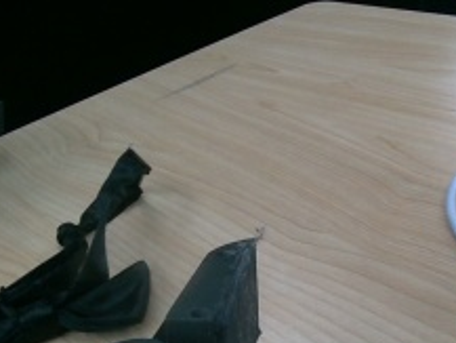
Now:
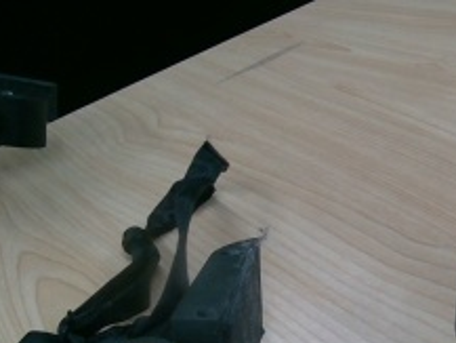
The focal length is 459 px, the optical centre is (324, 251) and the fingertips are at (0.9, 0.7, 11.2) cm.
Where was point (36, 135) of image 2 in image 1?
out of view
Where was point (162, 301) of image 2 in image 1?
[79, 279]
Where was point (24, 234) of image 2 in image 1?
out of view
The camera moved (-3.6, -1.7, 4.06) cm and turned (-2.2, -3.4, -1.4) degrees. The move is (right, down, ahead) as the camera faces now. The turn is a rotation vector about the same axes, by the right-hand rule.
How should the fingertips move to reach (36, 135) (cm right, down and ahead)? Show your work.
In image 1: out of view, so can't triangulate
Depth ~ 21.6 cm
Right of the camera ~ -13.7 cm
Down from the camera ~ -5.5 cm
Offset = (right, down, depth) - fingertips = (-13.7, -5.5, 21.6) - (0.9, 0.7, 11.2) = (-14.6, -6.2, 10.4) cm
If I closed now, would that point be between the fingertips? no
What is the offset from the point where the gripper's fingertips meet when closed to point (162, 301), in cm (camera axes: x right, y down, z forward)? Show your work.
In image 1: (79, 279)
Lens distortion: small
Without the rotation = (79, 279) rotated by (2.2, 3.4, 1.4) degrees = (113, 255)
Disparity in x = 113 - 162 = -49 px
Pixels from centre = 113 - 324 = -211 px
Depth = (focal length * move right - pixels from centre * move ahead) / disparity = (459 * (-3.6) - (-211) * 4.06) / (-49) = (-1652.4 - (-856.66)) / (-49) = -795.74 / (-49) = 16.2 cm
Right of the camera = (x - centre x) * depth / focal length = (162 - 324) * 16.2 / 459 = -5.7 cm
Down from the camera = (y - centre y) * depth / focal length = (301 - 251) * 16.2 / 459 = 1.8 cm
Offset = (right, down, depth) - fingertips = (-5.7, 1.8, 16.2) - (0.9, 0.7, 11.2) = (-6.6, 1.1, 5.0) cm
If I closed now, would that point be between the fingertips? no
